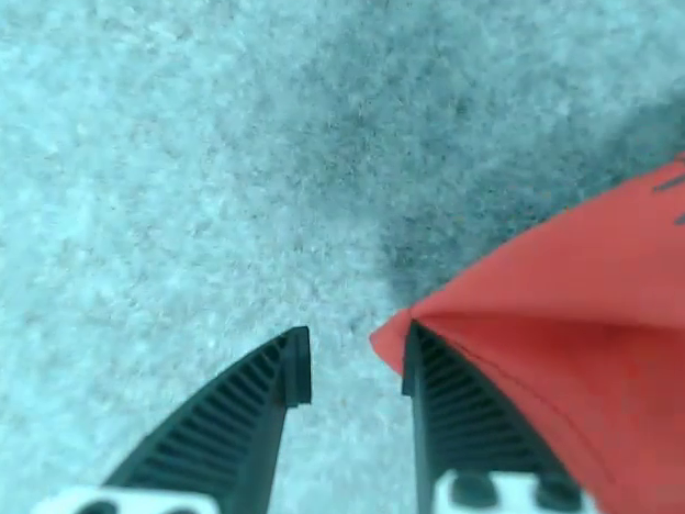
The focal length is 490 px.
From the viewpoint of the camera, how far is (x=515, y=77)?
0.150 metres

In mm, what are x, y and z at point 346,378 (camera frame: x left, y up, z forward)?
(-1, -43, 177)

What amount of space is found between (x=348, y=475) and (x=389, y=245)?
0.282ft

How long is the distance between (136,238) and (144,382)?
5.8cm

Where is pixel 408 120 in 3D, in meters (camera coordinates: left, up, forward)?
(-0.021, 0.044, 0.159)

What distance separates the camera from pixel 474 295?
13.6cm

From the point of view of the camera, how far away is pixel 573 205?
0.151 metres

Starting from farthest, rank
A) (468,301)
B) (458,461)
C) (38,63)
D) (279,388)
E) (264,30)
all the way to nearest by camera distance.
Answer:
(38,63) → (264,30) → (468,301) → (279,388) → (458,461)

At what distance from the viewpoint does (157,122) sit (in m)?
0.180

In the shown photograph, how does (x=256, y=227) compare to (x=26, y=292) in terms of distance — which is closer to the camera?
(x=256, y=227)

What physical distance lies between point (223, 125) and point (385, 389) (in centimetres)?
10.9

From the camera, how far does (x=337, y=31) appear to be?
0.160m

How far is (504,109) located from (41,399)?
0.708ft

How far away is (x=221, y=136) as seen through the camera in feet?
0.574

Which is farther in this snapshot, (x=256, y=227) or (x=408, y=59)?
(x=256, y=227)

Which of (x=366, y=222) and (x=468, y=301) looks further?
(x=366, y=222)

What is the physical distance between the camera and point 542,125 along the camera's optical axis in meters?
0.150

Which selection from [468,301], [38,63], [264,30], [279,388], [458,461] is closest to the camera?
[458,461]

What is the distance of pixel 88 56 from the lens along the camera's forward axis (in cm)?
18.3

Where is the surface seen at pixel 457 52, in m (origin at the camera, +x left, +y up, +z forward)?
(-0.035, 0.063, 0.153)

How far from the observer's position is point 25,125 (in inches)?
7.64

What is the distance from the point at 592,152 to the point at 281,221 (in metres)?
0.100

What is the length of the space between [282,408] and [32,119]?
160 millimetres
